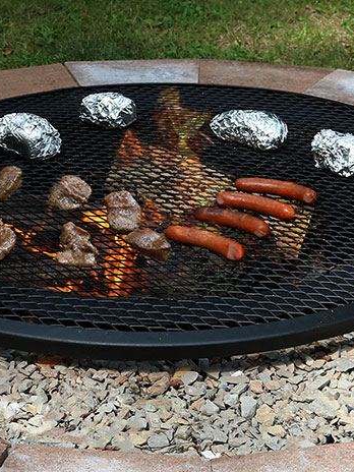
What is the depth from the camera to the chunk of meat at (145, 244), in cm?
213.9
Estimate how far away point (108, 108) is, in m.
2.684
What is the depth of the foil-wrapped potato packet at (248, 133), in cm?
260.2
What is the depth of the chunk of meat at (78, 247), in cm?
210.5
